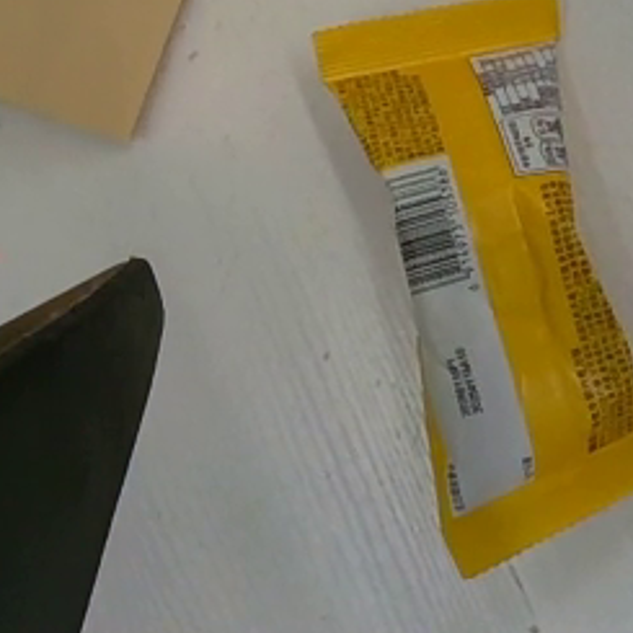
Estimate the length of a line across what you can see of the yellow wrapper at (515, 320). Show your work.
Real span ≈ 13.5 cm
Edges: (431, 8), (571, 524)
Span in pixels = √((571 − 431)² + (524 − 8)²) = 535 px
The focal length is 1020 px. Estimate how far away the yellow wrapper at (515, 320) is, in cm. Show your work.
Depth = focal length × real span ÷ span in pixels = 1020 × 13.5 ÷ 535 = 25.7 cm
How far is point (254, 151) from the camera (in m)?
0.290
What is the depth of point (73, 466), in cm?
11.7
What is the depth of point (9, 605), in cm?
10.1
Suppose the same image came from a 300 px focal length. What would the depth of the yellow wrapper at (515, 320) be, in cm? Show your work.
Depth = focal length × real span ÷ span in pixels = 300 × 13.5 ÷ 535 = 7.6 cm
